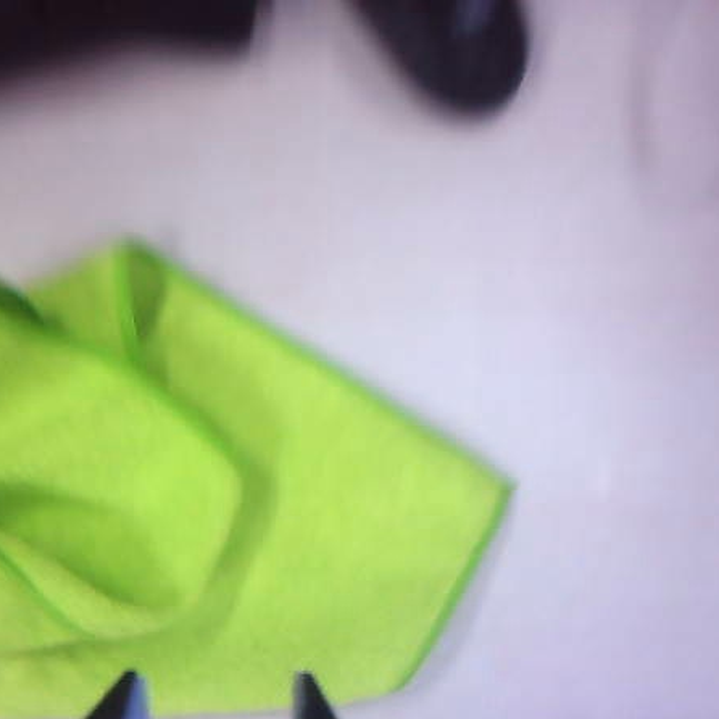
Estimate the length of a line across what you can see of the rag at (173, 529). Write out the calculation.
Actual size ≈ 17.1 cm
Edges: (165, 260), (180, 715)
Size in pixels = √((180 - 165)² + (715 - 260)²) = 455 px
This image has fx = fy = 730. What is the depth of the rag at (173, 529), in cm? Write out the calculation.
Distance from the camera = focal length · actual size / size in pixels = 730 · 17.1 / 455 = 27.4 cm
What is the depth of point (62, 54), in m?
0.32
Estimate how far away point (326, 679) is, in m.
0.26
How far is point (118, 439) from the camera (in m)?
0.26
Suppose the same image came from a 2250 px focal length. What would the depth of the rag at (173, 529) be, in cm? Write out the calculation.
Distance from the camera = focal length · actual size / size in pixels = 2250 · 17.1 / 455 = 84.6 cm
